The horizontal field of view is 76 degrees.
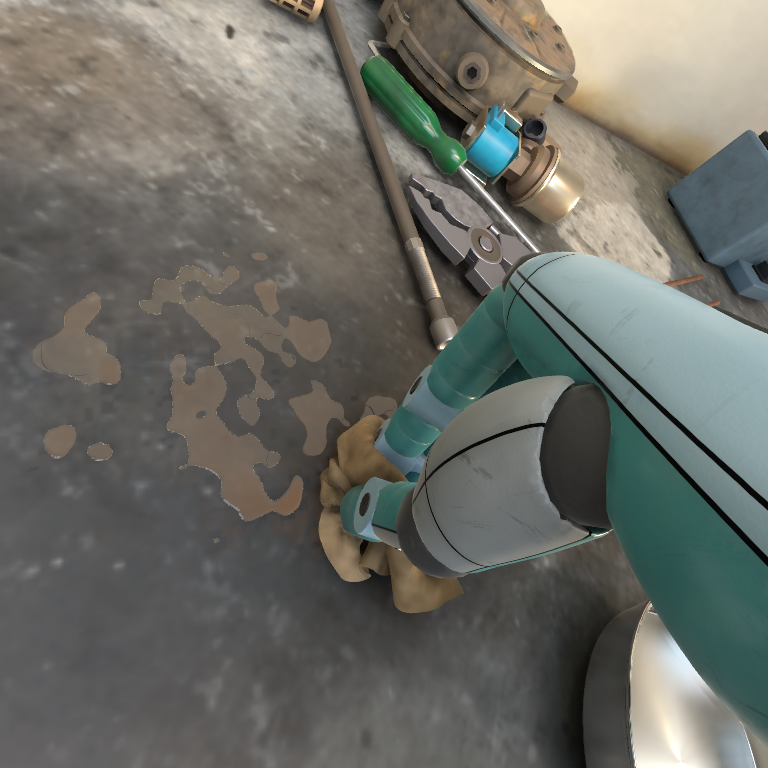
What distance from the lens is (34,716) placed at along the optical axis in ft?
0.422

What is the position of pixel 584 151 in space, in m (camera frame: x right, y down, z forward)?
(0.235, -0.273, 0.572)

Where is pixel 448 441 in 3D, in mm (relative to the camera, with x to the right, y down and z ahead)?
(14, 12, 105)

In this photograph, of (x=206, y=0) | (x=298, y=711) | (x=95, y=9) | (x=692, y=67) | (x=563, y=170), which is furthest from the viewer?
(x=692, y=67)

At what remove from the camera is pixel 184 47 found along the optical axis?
0.276 metres

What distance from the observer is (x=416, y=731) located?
18.0 centimetres

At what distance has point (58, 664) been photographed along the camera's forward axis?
0.445ft

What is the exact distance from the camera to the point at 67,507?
15.3 centimetres

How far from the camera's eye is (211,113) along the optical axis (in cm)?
26.4

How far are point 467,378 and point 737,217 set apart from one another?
62.8cm

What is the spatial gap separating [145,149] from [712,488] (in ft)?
0.853

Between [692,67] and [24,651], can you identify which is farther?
[692,67]

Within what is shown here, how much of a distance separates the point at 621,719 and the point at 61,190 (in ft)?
1.000

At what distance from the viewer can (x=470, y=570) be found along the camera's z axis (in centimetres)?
11.8

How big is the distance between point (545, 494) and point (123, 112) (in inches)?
10.19

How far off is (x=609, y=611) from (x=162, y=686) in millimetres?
222

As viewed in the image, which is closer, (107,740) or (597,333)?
(597,333)

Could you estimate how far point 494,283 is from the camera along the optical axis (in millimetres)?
313

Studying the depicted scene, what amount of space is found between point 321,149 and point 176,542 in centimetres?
24.5

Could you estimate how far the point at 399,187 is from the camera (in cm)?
30.8

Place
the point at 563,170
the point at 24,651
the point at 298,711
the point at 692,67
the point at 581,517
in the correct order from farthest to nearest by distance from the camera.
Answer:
the point at 692,67 > the point at 563,170 > the point at 298,711 > the point at 24,651 > the point at 581,517

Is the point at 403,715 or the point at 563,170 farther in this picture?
the point at 563,170

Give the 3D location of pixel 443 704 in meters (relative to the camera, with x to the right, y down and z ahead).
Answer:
(0.023, 0.125, 0.190)
